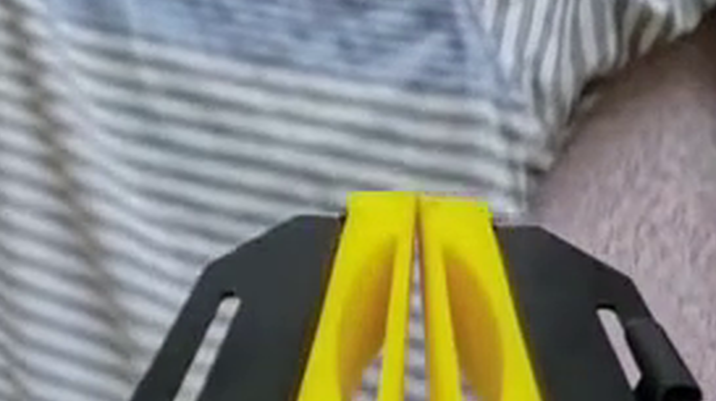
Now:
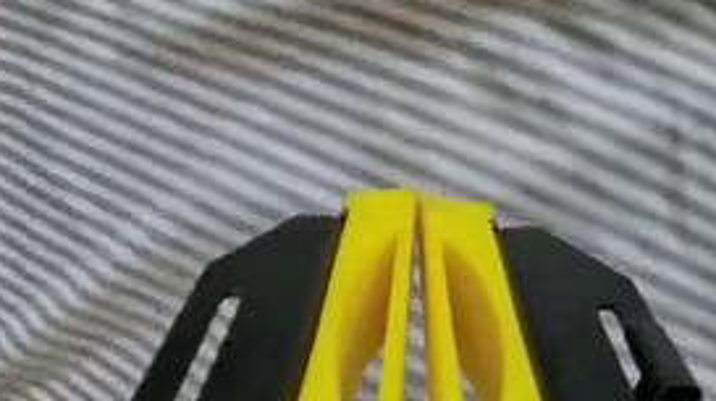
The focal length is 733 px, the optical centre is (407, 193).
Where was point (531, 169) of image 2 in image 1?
out of view
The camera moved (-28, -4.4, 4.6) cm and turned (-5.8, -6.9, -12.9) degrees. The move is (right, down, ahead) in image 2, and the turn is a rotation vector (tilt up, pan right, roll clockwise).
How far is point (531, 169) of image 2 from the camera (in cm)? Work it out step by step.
Same point in image 1: out of view, so can't triangulate
Depth by eye: about 21.8 cm
